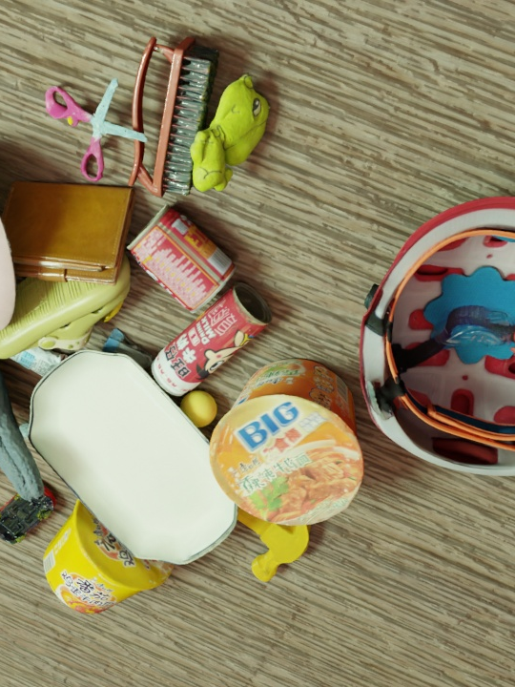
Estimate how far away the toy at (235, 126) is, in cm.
79.7
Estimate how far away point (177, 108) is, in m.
0.781
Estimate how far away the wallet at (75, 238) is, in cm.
87.7
